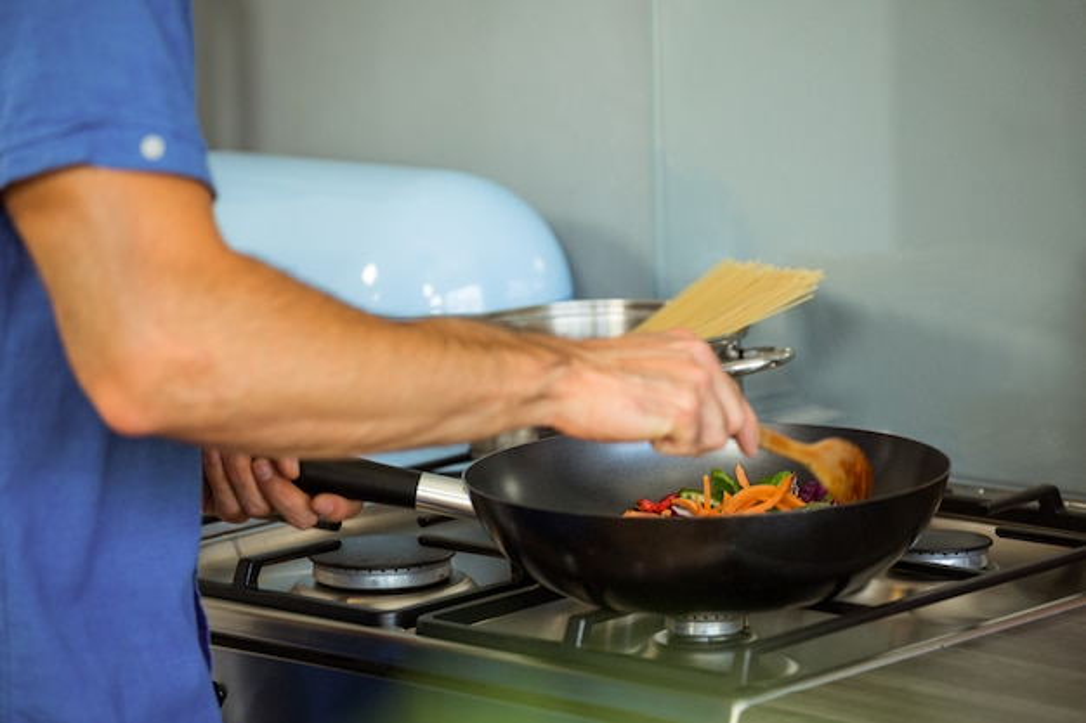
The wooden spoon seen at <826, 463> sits 181 cm from the camera.
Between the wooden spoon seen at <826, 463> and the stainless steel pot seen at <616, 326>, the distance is 45 cm.
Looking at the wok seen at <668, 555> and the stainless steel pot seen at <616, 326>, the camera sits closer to the wok.
